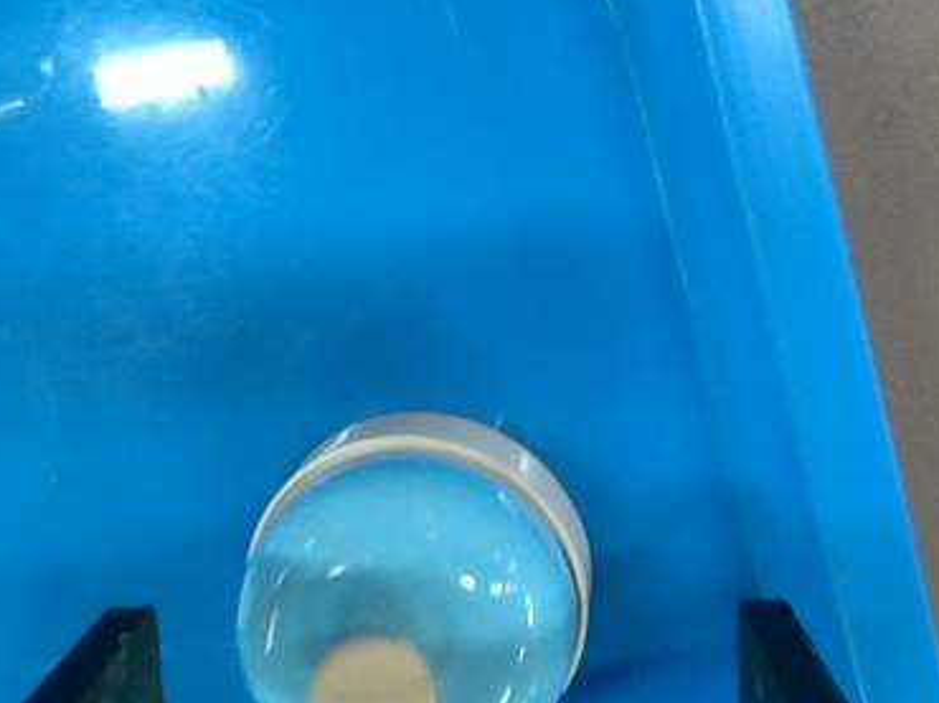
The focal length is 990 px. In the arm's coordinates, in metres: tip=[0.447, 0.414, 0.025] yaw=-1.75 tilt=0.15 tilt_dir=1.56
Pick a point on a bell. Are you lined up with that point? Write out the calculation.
Bell: at (414, 602)
Where the gripper would land: (448, 620)
Gap right in the image: about -0.003 m
Gap up in the image: about 0.007 m
Image right, in the arm's axes = (cos(yaw), sin(yaw)) = (cos(-1.75), sin(-1.75)) = (-0.178, -0.984)
Image up, in the arm's axes = (-sin(yaw), cos(yaw)) = (0.984, -0.178)
Move = gap right * image right + gap up * image up = -0.003 * (-0.178, -0.984) + 0.007 * (0.984, -0.178) = (0.007, 0.002) m
Goal = tip + move = (0.447, 0.414) + (0.007, 0.002) = (0.454, 0.416) m
Distance to move = sqrt(0.007^2 + 0.002^2) = 0.007 m
Lined up (within 0.02 m)? 0.007 < 0.02, so yes
